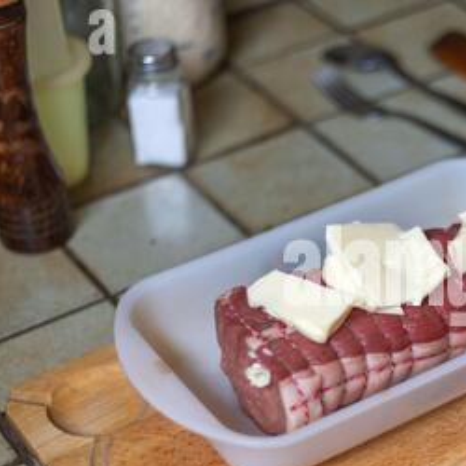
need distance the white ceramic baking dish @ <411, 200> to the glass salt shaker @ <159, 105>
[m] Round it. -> Approximately 0.2 meters.
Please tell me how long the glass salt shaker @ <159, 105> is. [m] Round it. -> Estimated 0.1 meters.
